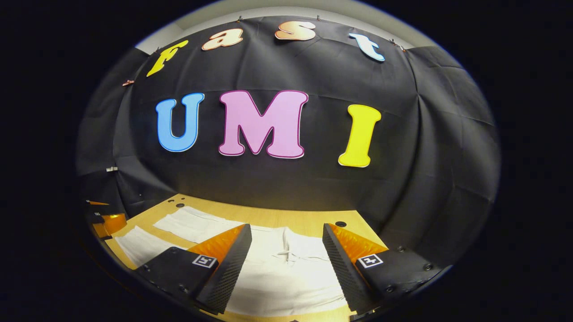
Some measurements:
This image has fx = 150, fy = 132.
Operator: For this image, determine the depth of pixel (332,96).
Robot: About 18.3 inches
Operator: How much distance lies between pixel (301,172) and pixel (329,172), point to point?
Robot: About 4.6 inches
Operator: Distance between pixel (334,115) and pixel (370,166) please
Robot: About 11.7 inches
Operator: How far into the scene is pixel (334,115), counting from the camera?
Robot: About 19.4 inches
